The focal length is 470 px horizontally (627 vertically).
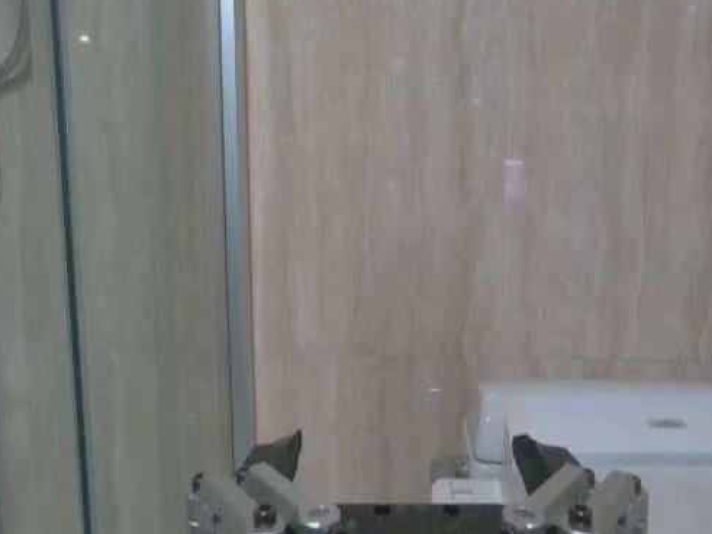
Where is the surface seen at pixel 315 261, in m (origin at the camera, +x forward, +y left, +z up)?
(0.775, 0.066, 0.007)

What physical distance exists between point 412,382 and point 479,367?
11.0 cm

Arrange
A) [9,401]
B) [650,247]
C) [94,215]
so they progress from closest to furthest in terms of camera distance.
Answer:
1. [9,401]
2. [94,215]
3. [650,247]

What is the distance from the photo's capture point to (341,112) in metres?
0.778

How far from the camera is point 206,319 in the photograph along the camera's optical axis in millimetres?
719

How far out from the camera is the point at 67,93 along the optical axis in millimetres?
422

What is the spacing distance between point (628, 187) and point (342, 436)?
551 millimetres

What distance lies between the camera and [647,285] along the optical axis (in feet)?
2.318

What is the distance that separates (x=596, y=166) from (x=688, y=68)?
18.4 cm

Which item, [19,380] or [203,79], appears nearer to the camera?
[19,380]

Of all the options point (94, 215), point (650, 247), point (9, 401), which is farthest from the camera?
point (650, 247)

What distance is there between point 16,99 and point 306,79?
1.515 ft

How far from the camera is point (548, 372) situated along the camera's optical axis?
0.722 metres

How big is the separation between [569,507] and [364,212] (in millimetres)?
660

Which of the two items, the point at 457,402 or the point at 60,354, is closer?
the point at 60,354

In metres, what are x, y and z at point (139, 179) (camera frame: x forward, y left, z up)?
(0.548, 0.244, 0.074)

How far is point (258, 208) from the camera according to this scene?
2.591 ft

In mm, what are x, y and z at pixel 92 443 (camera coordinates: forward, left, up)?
(476, 264, -133)

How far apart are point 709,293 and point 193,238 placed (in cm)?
80.0

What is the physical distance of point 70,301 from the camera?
0.433 meters

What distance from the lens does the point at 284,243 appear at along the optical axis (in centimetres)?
78.2

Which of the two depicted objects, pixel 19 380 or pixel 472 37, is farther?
pixel 472 37

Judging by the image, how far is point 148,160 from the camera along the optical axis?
566mm
